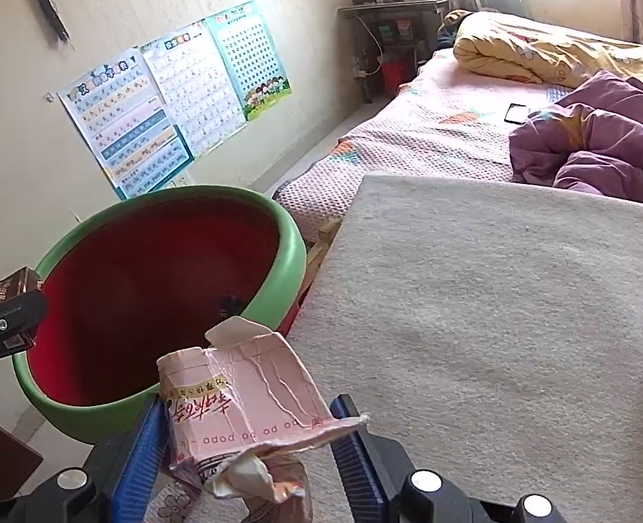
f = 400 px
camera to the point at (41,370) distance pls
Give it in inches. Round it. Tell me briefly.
From the lens, the point at (41,370) is about 10 in away.

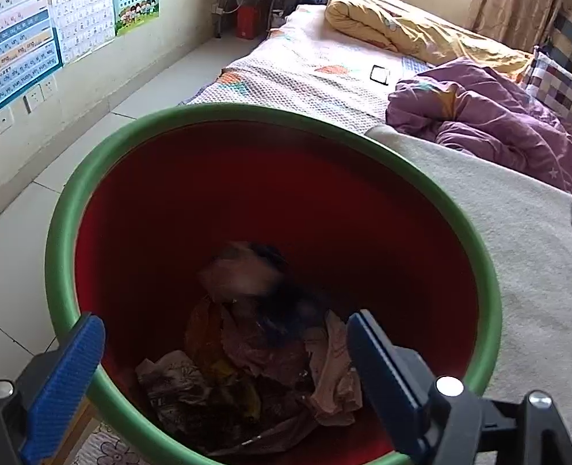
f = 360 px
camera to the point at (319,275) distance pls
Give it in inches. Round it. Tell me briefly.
From the lens, the point at (319,275) is about 12 in away.

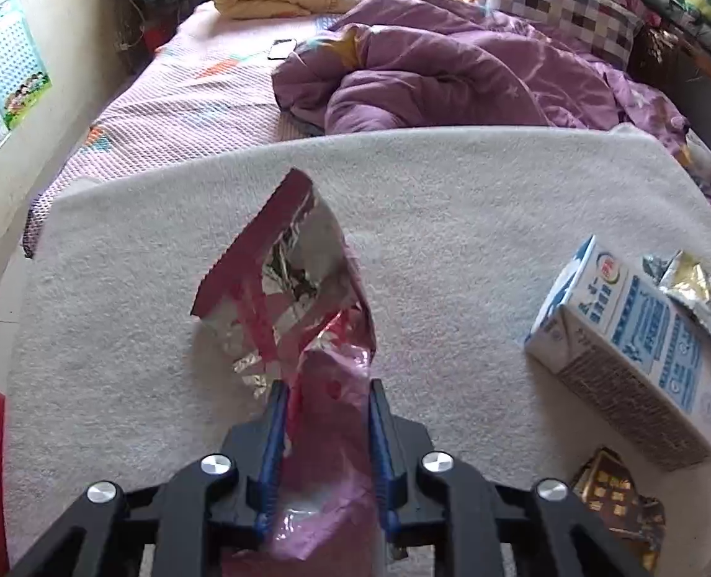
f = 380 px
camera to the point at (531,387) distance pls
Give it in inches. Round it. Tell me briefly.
From the lens, the point at (531,387) is about 6 in away.

